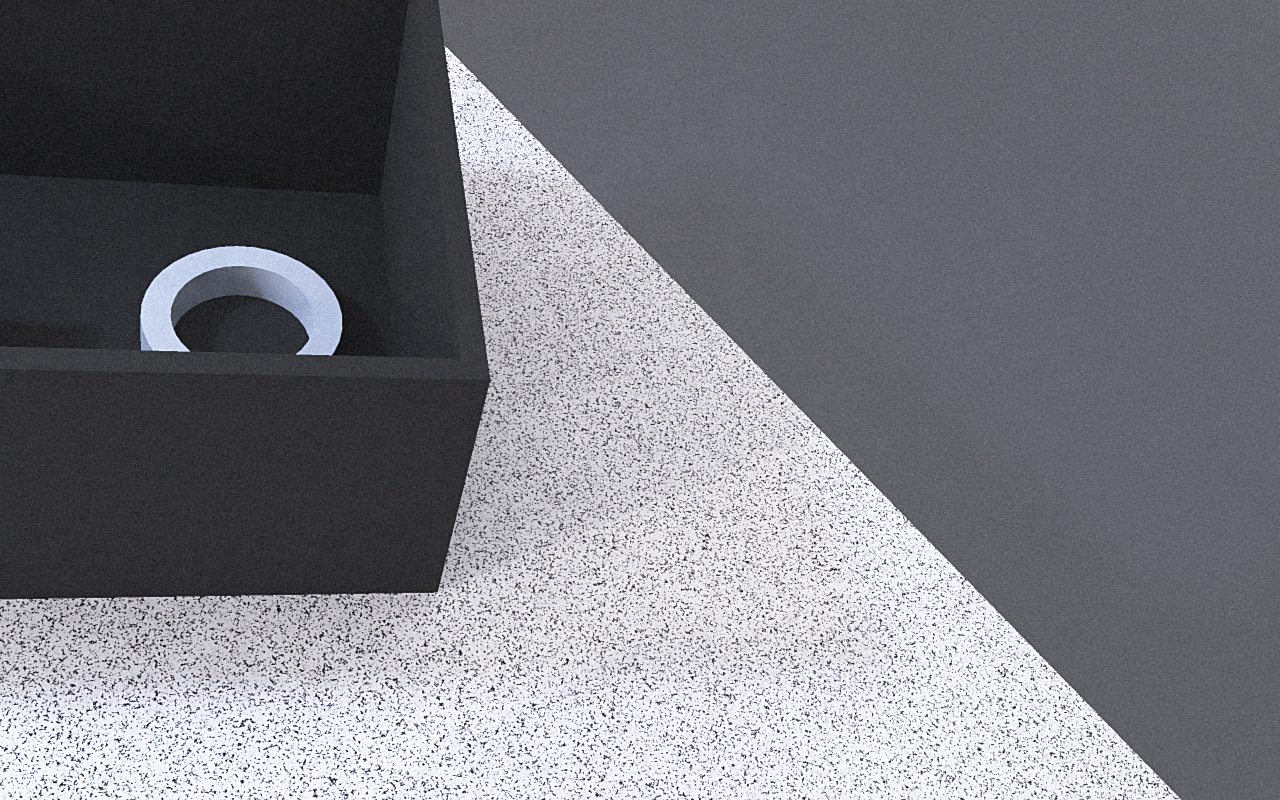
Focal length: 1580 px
Give the depth of the spot at (119,228) relative to the camera. (Unit: m) 0.912
Give the depth of the spot at (325,347) relative to the camera. (Unit: m) 0.860
Give the depth of the spot at (414,376) relative to the camera. (Unit: m) 0.674
Give the depth of the spot at (382,239) relative to the camera. (Unit: m) 0.955
Give the depth of the spot at (403,600) relative to the camera. (Unit: m) 0.801
Give the depth of the spot at (815,37) relative to the camera. (Unit: m) 2.398
